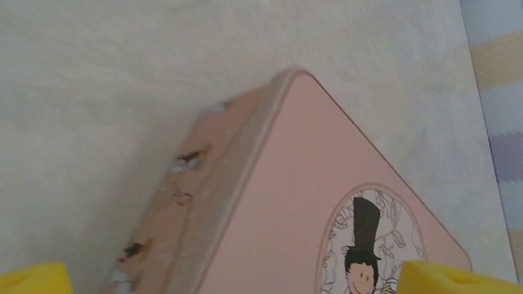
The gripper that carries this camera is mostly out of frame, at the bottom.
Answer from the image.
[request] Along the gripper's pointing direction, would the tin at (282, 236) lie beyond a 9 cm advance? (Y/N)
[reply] N
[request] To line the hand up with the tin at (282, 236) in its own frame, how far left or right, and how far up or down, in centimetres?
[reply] right 2.3 cm, down 3.9 cm
